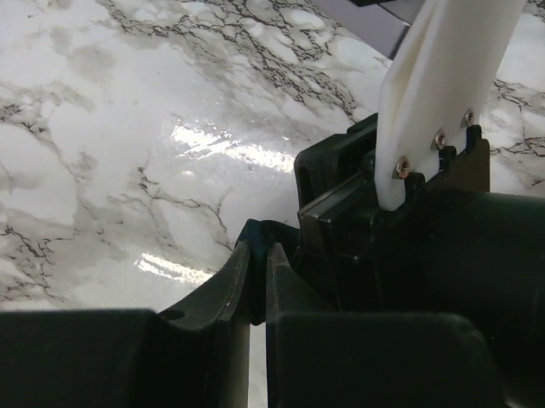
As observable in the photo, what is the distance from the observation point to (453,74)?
0.08m

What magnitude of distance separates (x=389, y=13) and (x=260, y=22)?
148 millimetres

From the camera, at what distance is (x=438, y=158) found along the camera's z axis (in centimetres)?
9.5

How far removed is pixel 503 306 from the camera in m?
0.07

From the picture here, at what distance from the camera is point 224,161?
0.20 m

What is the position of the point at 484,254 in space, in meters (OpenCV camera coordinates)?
(0.051, 0.012, 0.080)

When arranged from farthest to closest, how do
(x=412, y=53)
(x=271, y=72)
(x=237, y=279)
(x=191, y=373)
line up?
(x=271, y=72), (x=237, y=279), (x=412, y=53), (x=191, y=373)

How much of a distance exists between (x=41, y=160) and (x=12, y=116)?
0.03 m

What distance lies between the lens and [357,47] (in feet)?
0.66

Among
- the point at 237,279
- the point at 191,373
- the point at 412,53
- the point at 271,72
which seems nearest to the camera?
the point at 191,373

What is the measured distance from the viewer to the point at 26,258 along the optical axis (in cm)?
21.1

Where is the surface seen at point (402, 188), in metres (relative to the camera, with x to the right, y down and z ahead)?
(0.033, -0.004, 0.084)

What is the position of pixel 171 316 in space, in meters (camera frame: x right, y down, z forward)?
(-0.021, 0.024, 0.071)

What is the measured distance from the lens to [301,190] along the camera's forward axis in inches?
4.14

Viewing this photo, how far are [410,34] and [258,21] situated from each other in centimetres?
15.4

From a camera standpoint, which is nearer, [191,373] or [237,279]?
[191,373]

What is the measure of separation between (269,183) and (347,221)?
131mm

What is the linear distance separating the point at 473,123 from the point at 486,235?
0.137ft

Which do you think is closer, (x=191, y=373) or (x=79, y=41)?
(x=191, y=373)

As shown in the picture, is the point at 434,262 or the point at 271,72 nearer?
the point at 434,262

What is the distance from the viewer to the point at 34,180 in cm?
20.9

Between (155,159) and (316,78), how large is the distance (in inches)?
4.25

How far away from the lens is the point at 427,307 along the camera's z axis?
8.7 cm
